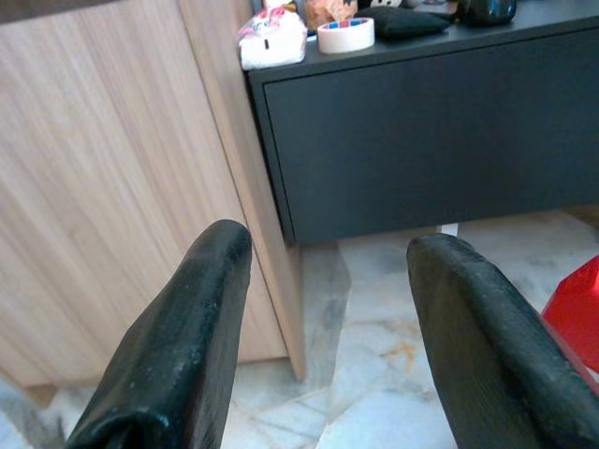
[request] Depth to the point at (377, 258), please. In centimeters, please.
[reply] 102.8 centimeters
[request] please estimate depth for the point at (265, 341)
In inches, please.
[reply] 27.1 inches
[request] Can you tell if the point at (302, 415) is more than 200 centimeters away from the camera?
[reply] No
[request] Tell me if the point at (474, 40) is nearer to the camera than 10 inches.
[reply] No
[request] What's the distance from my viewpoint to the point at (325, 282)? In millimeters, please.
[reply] 984 millimeters
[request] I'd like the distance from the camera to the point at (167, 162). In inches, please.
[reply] 18.7 inches
